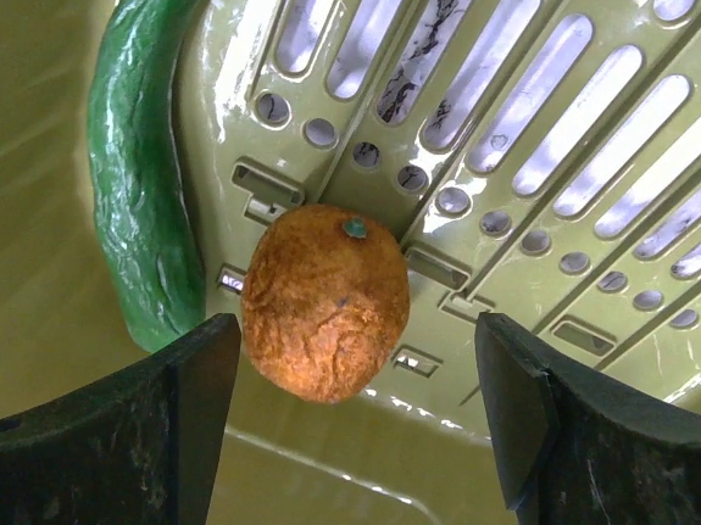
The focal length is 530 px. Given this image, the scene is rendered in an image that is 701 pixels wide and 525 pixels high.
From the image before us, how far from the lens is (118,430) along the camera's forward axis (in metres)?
0.082

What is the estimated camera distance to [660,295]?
174mm

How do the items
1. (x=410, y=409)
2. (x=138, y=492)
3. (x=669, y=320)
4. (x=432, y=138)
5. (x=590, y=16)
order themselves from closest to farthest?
1. (x=138, y=492)
2. (x=590, y=16)
3. (x=432, y=138)
4. (x=669, y=320)
5. (x=410, y=409)

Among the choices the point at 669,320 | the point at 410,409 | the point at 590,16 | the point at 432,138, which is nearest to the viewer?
the point at 590,16

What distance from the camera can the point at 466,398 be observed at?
22.3 cm

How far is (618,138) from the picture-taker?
14.5 cm

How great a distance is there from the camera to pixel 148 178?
0.157 metres

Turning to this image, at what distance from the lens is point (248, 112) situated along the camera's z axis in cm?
16.2

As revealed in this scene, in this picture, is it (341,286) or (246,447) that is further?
(246,447)

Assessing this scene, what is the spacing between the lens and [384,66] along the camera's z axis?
0.146 m

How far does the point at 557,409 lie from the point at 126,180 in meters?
0.129

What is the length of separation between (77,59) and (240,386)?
12.2 centimetres

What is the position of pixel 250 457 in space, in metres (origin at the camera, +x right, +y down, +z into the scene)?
(-0.036, 0.071, 0.195)

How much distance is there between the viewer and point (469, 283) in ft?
0.610

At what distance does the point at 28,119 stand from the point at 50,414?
9.9 cm

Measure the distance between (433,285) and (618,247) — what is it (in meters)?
0.063

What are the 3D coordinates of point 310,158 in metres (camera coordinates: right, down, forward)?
(-0.012, -0.033, 0.168)

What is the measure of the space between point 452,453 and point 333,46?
0.567ft

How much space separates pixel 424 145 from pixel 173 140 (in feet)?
0.252

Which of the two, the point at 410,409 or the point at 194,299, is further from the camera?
the point at 410,409

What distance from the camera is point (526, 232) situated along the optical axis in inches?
6.55

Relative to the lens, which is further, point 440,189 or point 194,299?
point 194,299

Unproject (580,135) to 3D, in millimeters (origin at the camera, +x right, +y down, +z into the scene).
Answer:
(66, -36, 147)
